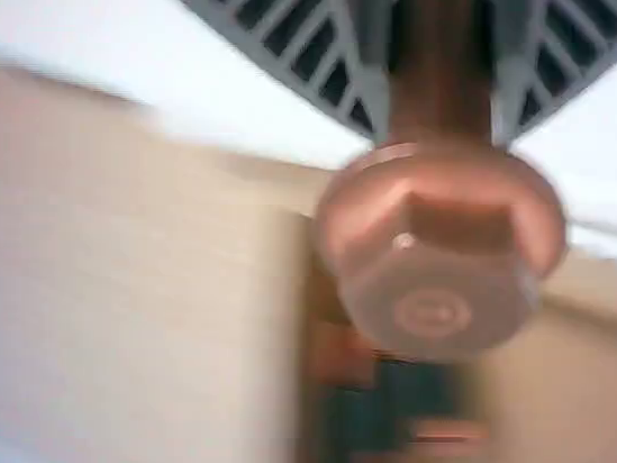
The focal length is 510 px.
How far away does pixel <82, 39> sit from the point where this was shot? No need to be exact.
343 mm
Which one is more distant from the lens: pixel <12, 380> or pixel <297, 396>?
pixel <297, 396>
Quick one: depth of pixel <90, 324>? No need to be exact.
308 mm
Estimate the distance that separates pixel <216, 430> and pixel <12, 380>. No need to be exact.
122 mm
